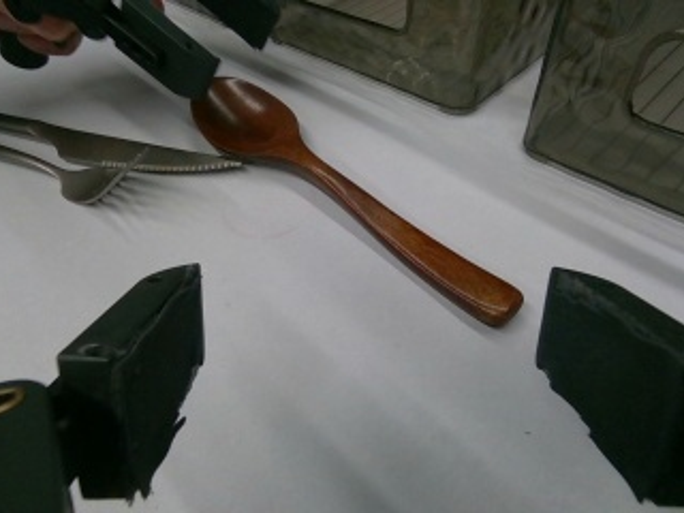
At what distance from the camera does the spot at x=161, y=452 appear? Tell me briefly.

Approximately 7.4 cm.

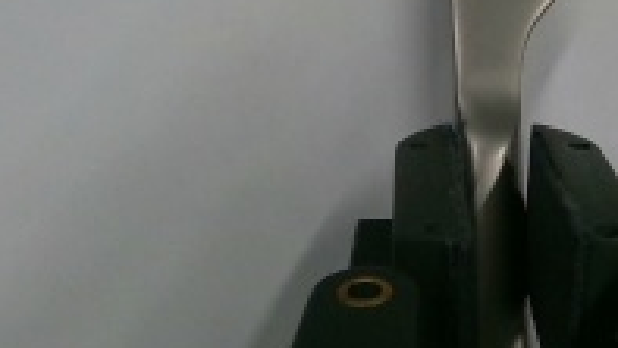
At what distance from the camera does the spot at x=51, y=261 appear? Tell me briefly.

Approximately 12.6 cm.

